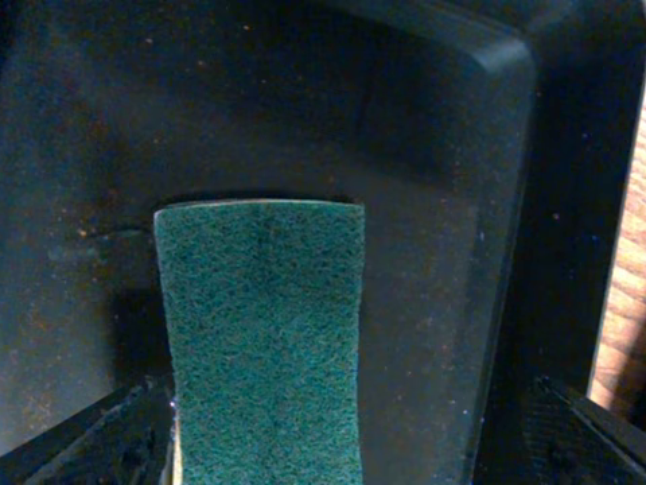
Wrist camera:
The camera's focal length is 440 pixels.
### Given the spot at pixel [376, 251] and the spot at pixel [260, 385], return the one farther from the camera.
The spot at pixel [376, 251].

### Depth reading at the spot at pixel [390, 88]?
15.3 centimeters.

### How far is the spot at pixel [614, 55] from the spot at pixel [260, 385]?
15.2 centimeters.

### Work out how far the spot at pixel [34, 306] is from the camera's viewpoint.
13.0 centimeters.

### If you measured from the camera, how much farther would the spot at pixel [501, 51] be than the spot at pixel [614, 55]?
2.6 centimeters.

